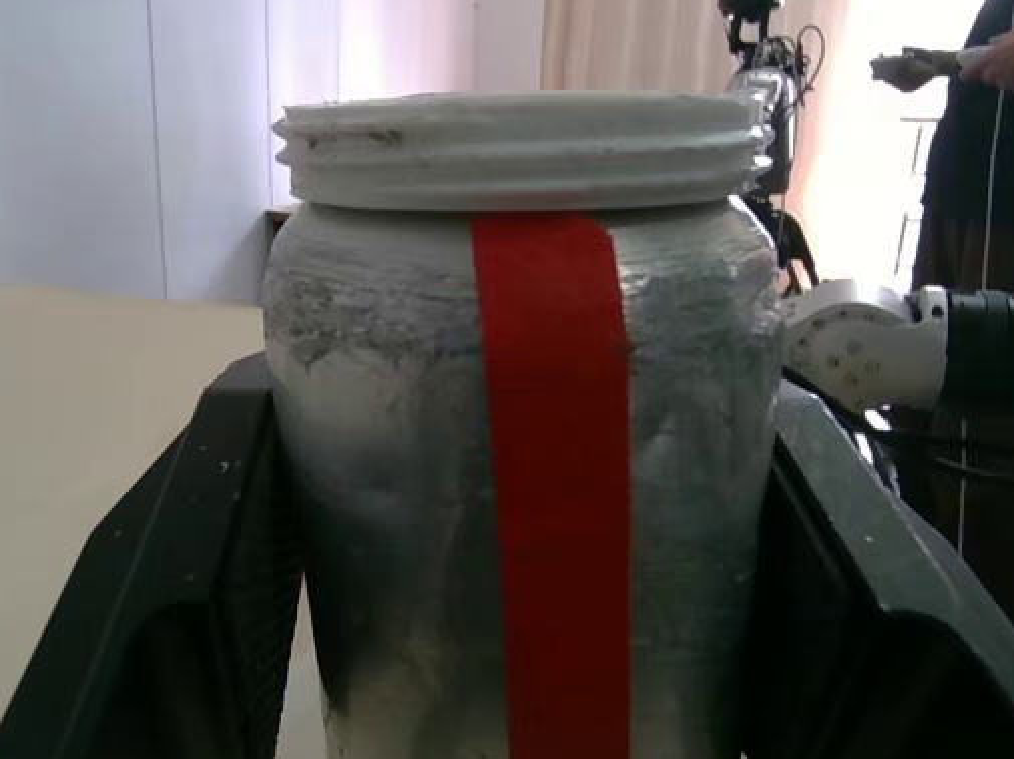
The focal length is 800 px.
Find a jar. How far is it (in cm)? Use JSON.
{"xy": [515, 438], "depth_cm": 5.8}
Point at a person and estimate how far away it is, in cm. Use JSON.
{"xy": [996, 57], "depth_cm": 90.8}
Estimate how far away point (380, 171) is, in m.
0.06
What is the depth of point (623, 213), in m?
0.06
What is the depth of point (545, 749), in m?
0.07
